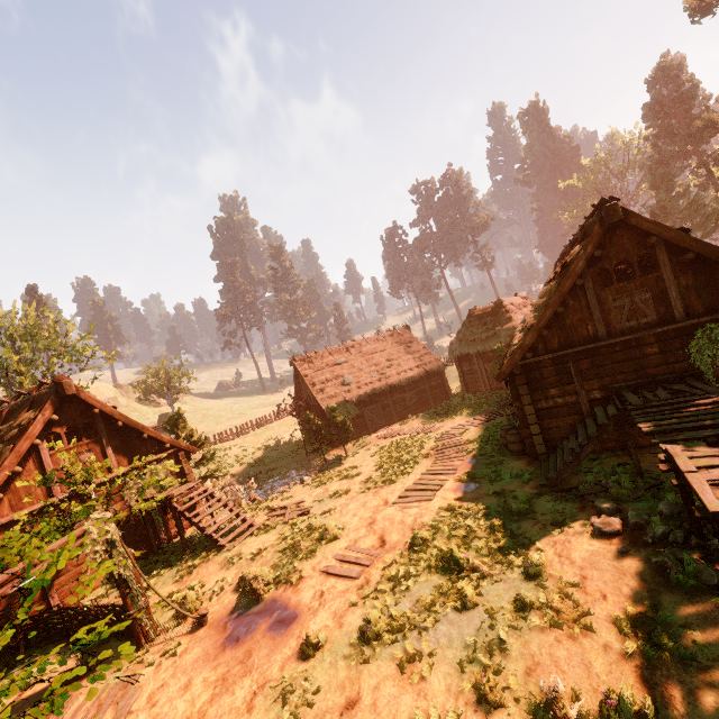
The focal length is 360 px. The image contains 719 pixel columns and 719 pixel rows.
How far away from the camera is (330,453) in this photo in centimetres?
2755

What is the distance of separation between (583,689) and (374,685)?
3.27m

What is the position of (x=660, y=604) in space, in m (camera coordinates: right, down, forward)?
(4.88, 3.98, 5.83)

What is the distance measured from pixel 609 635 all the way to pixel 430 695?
301 centimetres

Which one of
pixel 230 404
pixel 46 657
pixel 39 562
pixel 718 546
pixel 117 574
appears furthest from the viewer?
pixel 230 404

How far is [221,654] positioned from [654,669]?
325 inches

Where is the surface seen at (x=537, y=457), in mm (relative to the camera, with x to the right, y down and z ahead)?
(6567, 3625, 13258)

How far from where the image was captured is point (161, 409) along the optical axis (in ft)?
201

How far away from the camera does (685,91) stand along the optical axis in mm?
39469

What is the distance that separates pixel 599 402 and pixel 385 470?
922cm

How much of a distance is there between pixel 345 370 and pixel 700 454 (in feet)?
85.0

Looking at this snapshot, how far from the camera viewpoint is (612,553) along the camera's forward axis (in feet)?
23.3

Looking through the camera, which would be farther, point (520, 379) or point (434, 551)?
point (520, 379)

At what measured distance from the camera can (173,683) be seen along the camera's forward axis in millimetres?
7723

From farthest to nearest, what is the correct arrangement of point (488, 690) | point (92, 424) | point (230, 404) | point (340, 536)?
point (230, 404) > point (92, 424) > point (340, 536) > point (488, 690)

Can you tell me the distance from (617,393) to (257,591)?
1190 centimetres

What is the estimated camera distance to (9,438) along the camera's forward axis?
12930 millimetres

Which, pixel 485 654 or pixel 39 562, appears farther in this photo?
pixel 39 562

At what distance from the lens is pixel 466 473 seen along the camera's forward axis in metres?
13.9

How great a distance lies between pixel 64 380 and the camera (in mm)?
13758

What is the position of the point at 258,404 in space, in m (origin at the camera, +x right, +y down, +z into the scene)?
(-17.47, 7.91, 62.47)

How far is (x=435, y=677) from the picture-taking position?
19.8 ft

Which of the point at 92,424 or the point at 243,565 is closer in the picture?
the point at 243,565
